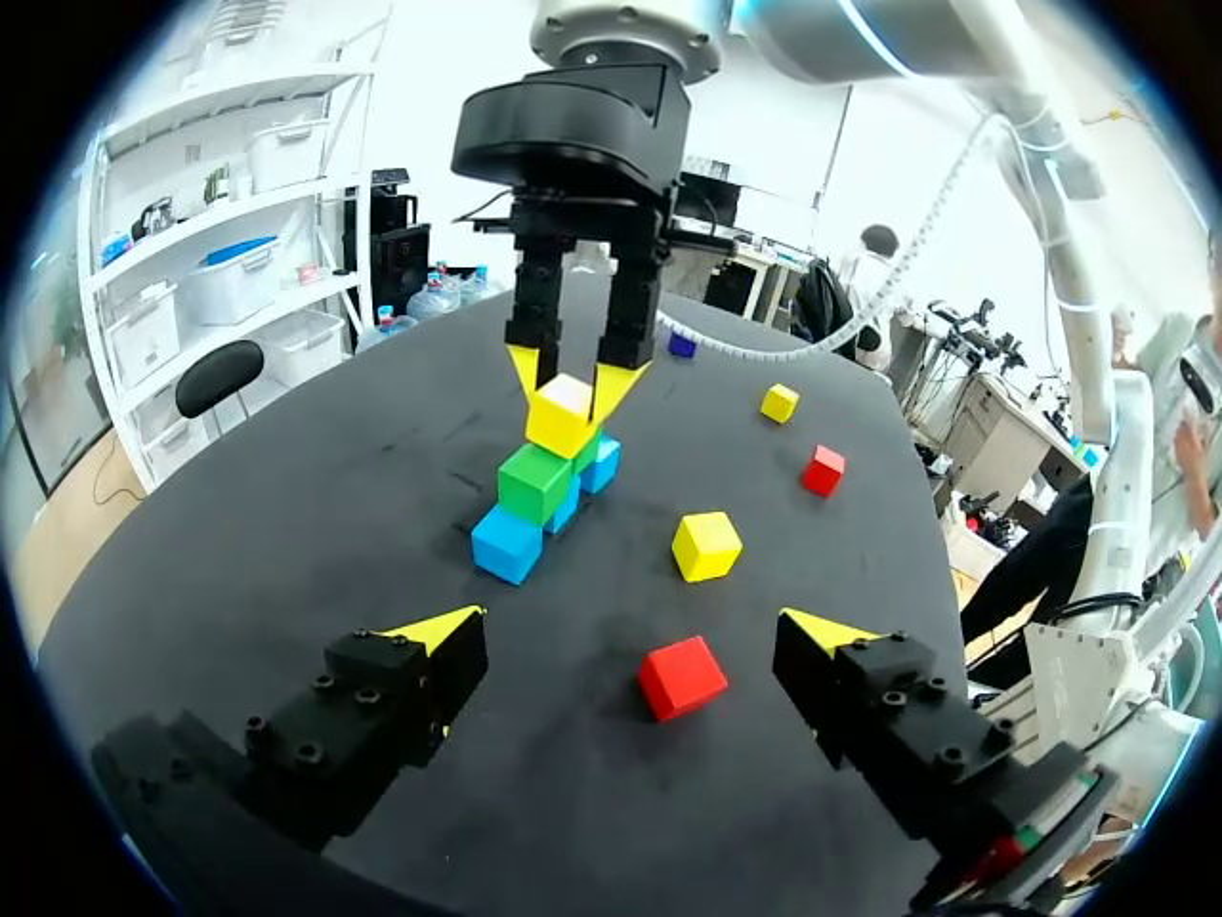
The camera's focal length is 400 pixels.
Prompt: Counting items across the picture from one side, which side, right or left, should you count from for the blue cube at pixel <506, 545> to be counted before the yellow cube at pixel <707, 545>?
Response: left

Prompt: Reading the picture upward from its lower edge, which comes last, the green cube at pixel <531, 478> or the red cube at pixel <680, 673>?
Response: the green cube

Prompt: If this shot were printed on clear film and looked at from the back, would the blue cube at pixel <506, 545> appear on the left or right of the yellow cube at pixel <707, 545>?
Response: right

